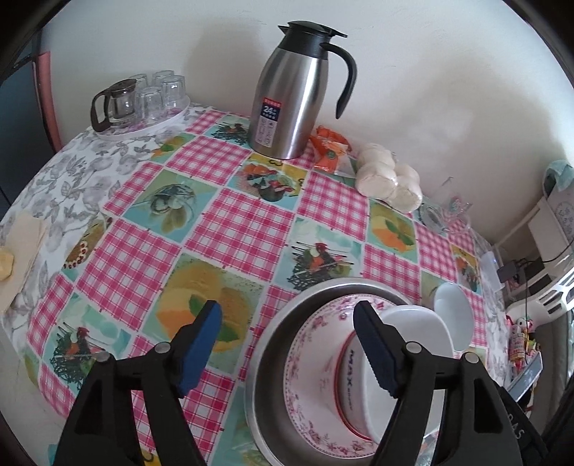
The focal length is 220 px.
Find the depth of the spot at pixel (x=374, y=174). 36.9 cm, roughly.
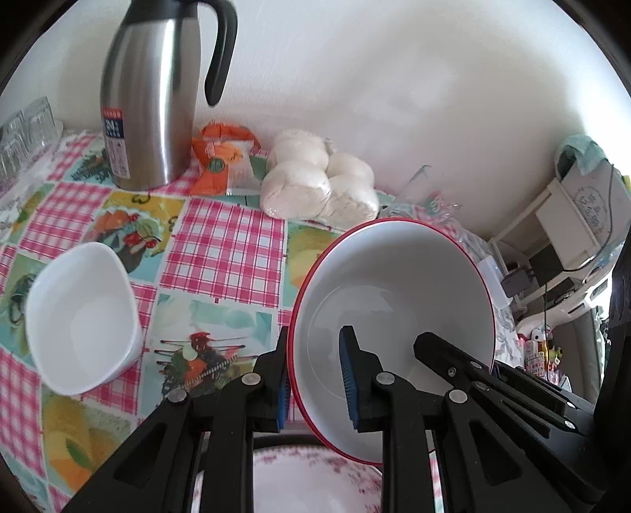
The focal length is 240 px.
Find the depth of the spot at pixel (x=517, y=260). 62.5 cm, roughly.
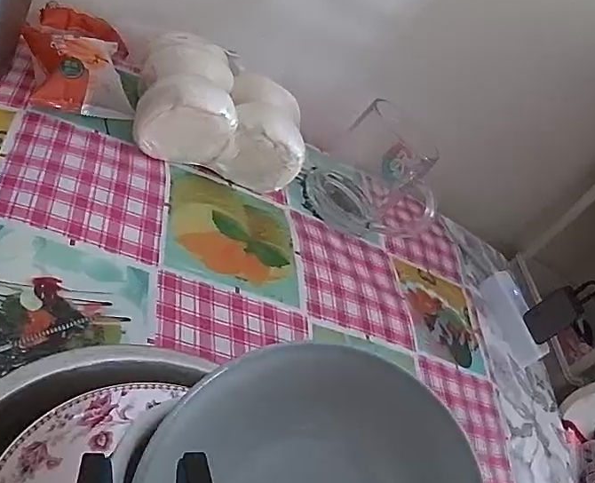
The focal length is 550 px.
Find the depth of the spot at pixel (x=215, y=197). 45.4 cm, roughly.
